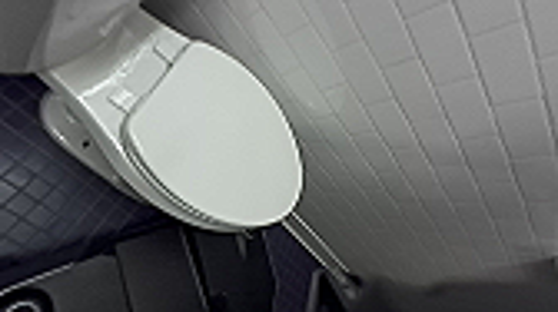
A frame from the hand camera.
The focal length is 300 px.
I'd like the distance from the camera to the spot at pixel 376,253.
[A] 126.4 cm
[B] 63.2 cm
[A]
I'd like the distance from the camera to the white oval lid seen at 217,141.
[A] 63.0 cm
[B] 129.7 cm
[A]
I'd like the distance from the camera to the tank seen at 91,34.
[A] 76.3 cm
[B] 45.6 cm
[B]
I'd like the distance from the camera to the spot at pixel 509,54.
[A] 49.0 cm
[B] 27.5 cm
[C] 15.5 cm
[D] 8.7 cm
[A]
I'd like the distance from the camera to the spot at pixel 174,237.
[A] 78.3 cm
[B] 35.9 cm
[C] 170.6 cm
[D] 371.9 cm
[A]
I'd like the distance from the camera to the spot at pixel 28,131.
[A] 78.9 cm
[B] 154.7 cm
[A]
